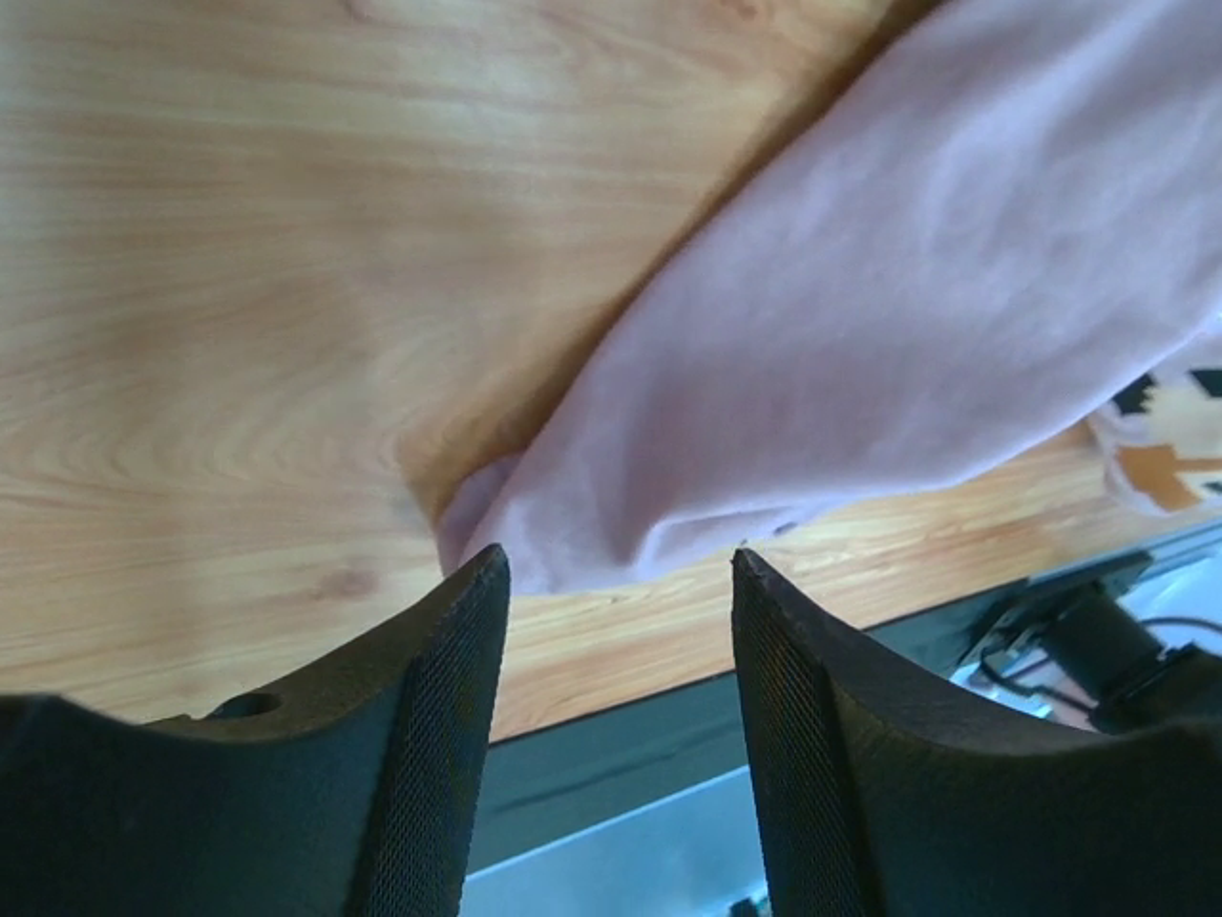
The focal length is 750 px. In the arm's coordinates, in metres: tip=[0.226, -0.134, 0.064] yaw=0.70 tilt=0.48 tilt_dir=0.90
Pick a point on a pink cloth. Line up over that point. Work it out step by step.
Pink cloth: pixel (978, 249)
Where the gripper would land: (515, 402)
Offset right in the image ≈ 0.112 m
Offset up in the image ≈ 0.030 m
Image right, in the arm's axes = (cos(yaw), sin(yaw)) = (cos(0.70), sin(0.70)) = (0.765, 0.644)
Image up, in the arm's axes = (-sin(yaw), cos(yaw)) = (-0.644, 0.765)
Move = offset right × image right + offset up × image up = 0.112 × (0.765, 0.644) + 0.030 × (-0.644, 0.765) = (0.066, 0.095) m
New position = tip + move = (0.226, -0.134) + (0.066, 0.095) = (0.292, -0.039) m
Length of the move = √(0.066² + 0.095²) = 0.116 m
Lined up before the move (within 0.02 m)? 0.116 ≥ 0.02, so no
